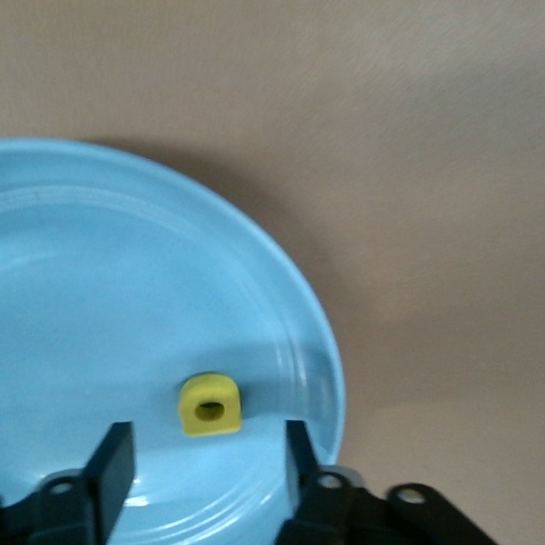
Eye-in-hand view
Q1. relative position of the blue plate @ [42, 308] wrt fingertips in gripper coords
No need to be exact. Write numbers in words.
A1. left: sixty-four millimetres, then up: fifty millimetres, then forward: seven millimetres

